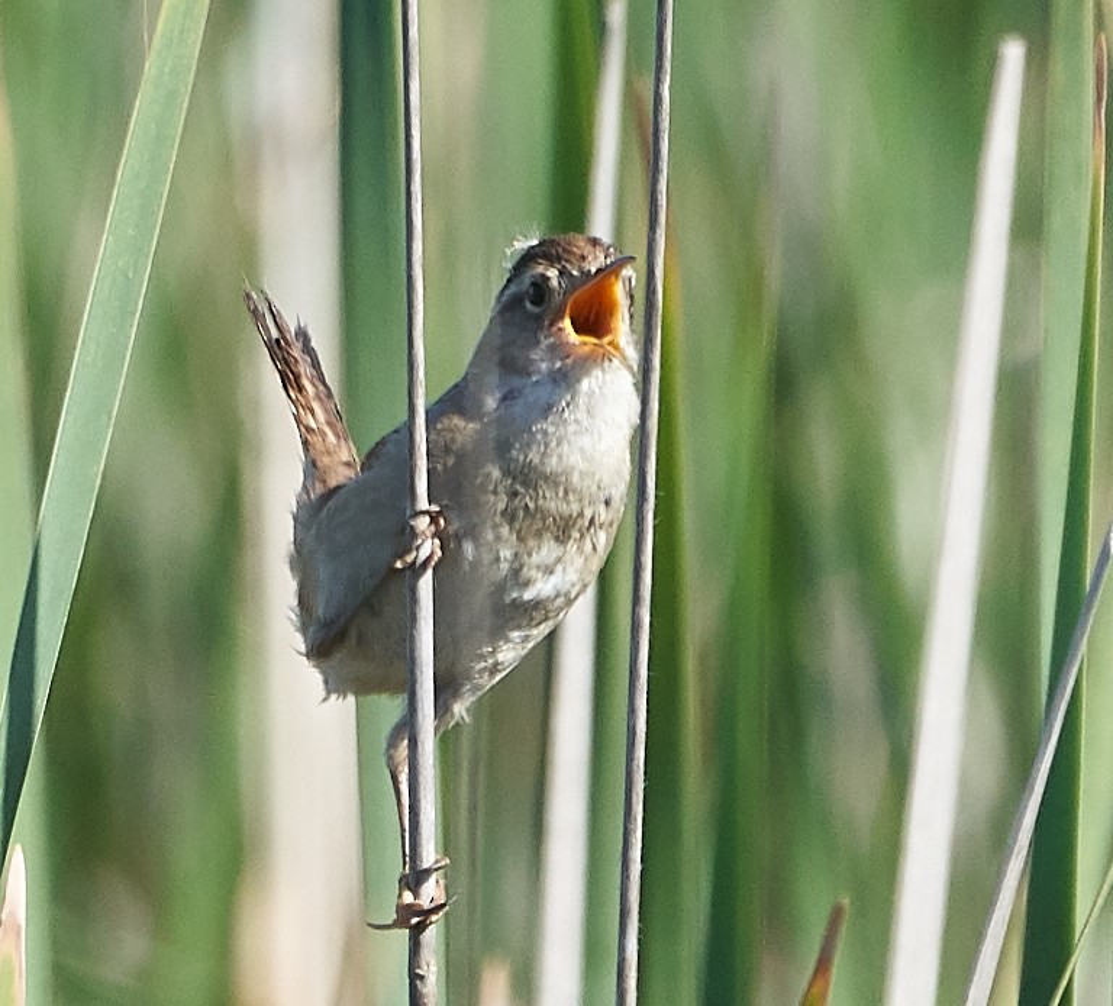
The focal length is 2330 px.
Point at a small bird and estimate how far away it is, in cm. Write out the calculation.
Position in the image: (483, 496)
Edge pixels: (396, 925), (593, 241)
Size in pixels = √((593 - 396)² + (925 - 241)²) = 712 px
Physical size ≈ 9.6 cm
Distance from the camera = focal length × physical size / size in pixels = 2330 × 9.6 / 712 = 31.4 cm
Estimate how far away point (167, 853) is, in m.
0.357
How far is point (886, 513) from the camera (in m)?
0.345
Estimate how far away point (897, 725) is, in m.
0.356
